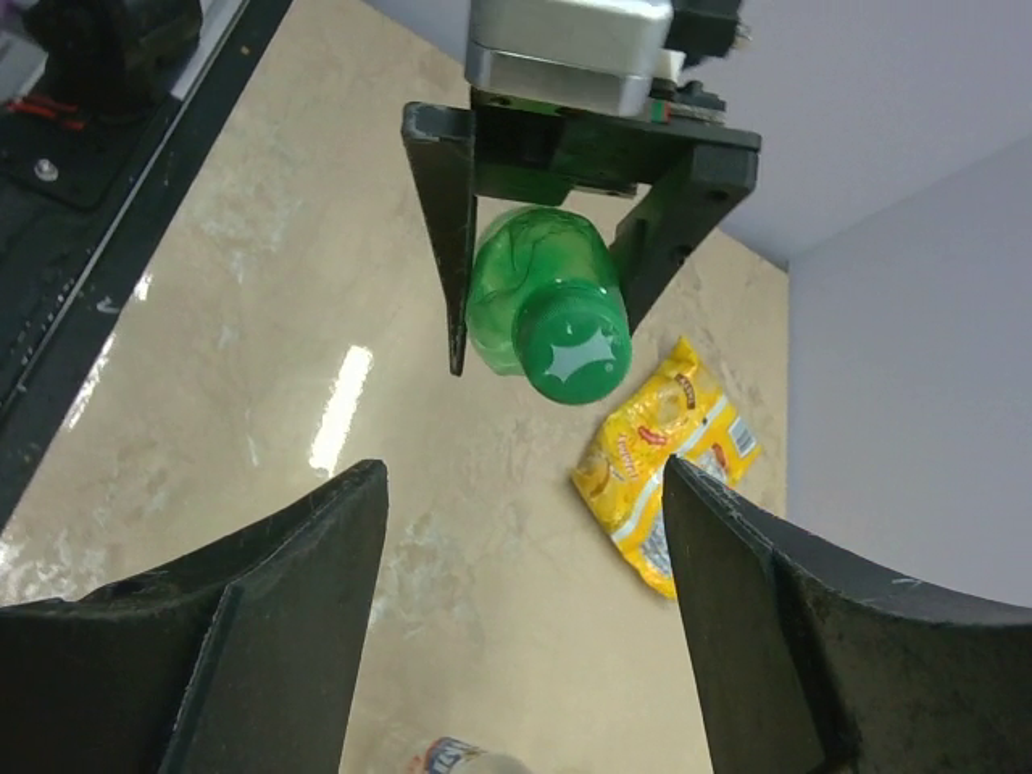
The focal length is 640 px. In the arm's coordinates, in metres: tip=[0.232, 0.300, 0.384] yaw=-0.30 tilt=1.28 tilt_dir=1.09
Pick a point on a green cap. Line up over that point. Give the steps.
Green cap: pixel (571, 326)
Spot straight below the gripper: (254, 577)
Offset right in the picture ~ 0.011 m
Offset up in the picture ~ 0.039 m
Picture right, in the arm's axes = (cos(yaw), sin(yaw)) = (cos(-0.30), sin(-0.30)) = (0.955, -0.296)
Picture up, in the arm's axes = (-sin(yaw), cos(yaw)) = (0.296, 0.955)
Move = offset right * picture right + offset up * picture up = 0.011 * (0.955, -0.296) + 0.039 * (0.296, 0.955) = (0.022, 0.034) m
New position = tip + move = (0.232, 0.300) + (0.022, 0.034) = (0.254, 0.334) m
Length of the move = sqrt(0.022**2 + 0.034**2) = 0.040 m
Lined up before the move (within 0.02 m)? 0.040 >= 0.02, so no
